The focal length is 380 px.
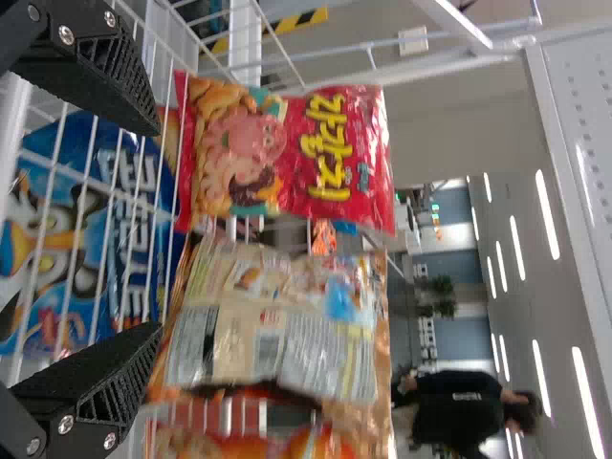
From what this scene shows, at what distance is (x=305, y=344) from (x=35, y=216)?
11.21 inches

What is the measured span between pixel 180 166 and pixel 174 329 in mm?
162

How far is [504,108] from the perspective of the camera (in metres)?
1.504

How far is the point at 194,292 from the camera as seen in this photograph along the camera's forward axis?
0.316 m

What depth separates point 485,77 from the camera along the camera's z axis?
1451mm

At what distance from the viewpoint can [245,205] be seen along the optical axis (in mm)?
354

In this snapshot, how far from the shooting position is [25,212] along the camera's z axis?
14.04 inches

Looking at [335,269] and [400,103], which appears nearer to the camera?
[335,269]

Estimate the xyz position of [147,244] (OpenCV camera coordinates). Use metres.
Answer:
(-0.161, 0.017, 0.372)

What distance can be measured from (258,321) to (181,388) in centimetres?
7.5

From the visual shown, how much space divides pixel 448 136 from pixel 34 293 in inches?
65.32

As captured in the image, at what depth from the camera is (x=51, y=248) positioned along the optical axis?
1.155 feet

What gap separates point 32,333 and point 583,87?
568 millimetres

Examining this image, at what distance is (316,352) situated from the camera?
0.977ft

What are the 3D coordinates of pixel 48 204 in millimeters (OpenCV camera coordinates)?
(-251, -22, 358)

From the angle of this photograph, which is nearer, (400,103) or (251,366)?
(251,366)

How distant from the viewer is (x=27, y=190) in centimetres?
36.2

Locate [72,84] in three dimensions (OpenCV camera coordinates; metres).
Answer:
(-0.076, -0.046, 0.120)

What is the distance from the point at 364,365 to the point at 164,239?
0.747 ft

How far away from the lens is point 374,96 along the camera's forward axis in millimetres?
417
